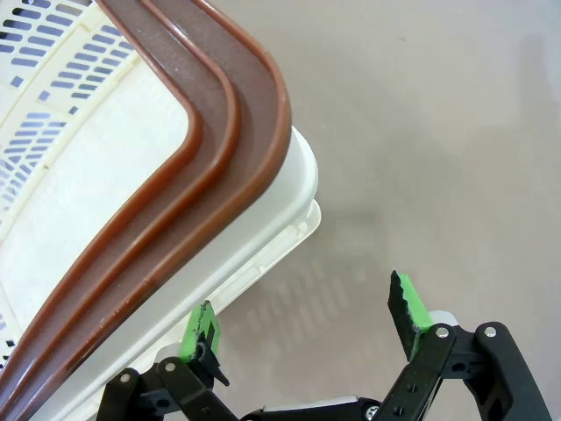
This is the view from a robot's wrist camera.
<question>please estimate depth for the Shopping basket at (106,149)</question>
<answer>The Shopping basket at (106,149) is at a depth of 28.0 cm.</answer>
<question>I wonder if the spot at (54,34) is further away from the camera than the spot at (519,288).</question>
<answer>No</answer>
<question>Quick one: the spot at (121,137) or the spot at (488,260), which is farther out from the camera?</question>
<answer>Of the spot at (488,260) and the spot at (121,137), the more remote from the camera is the spot at (121,137).</answer>
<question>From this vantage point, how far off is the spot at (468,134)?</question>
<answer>The range from the camera to the spot at (468,134) is 23.2 cm.</answer>
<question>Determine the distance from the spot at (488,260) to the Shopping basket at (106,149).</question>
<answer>The spot at (488,260) and the Shopping basket at (106,149) are 36.5 cm apart.</answer>
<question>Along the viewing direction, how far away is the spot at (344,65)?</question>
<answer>The z-distance from the camera to the spot at (344,65) is 25.3 cm.</answer>
